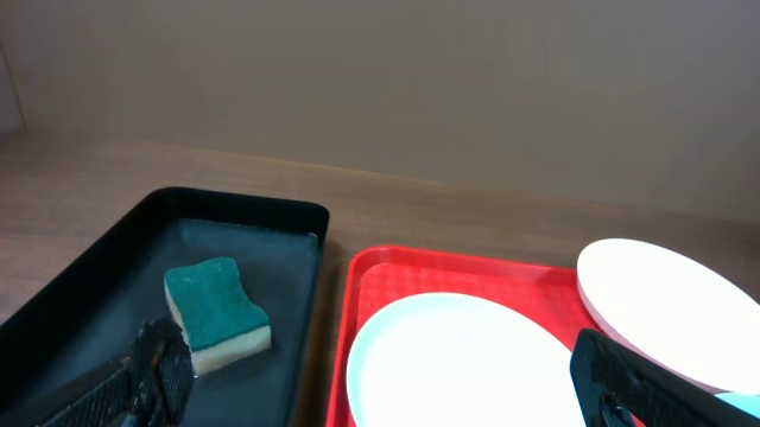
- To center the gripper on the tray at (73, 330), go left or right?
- left
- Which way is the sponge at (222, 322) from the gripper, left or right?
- left
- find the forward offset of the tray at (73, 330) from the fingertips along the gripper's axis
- 14 centimetres
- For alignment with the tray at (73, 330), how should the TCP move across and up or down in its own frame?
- left by 22 centimetres and down by 13 centimetres
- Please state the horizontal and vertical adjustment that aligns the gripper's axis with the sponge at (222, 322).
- left by 11 centimetres and down by 11 centimetres
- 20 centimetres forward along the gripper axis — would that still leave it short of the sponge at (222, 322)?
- no
